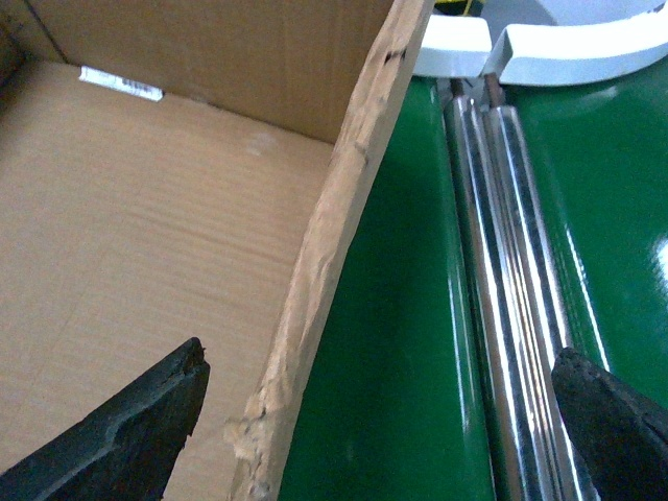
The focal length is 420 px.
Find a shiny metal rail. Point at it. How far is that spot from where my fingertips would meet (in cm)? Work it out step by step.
Where the fingertips would meet: pixel (377, 353), depth ≈ 10.1 cm
Shiny metal rail: pixel (511, 266), depth ≈ 31.9 cm
Ahead = object depth - fingertip depth = 31.9 - 10.1 = 21.8 cm
Right of the fingertips ≈ 12.3 cm
Down from the fingertips ≈ -1.7 cm
Straight-line distance = sqrt(ahead^2 + right^2 + down^2) = sqrt(21.8^2 + 12.3^2 + (-1.7)^2) = 25.1 cm
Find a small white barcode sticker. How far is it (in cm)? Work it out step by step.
Pixel: (91, 75)
Opposite edges: (82, 73), (162, 96)
Apparent size = sqrt((162 - 82)^2 + (96 - 73)^2) = 83 px
Actual size ≈ 6.9 cm
Depth = focal length * actual size / apparent size = 420 * 6.9 / 83 = 34.9 cm
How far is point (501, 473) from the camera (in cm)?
26.6
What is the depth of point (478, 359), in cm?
29.8
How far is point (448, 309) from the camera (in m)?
0.307
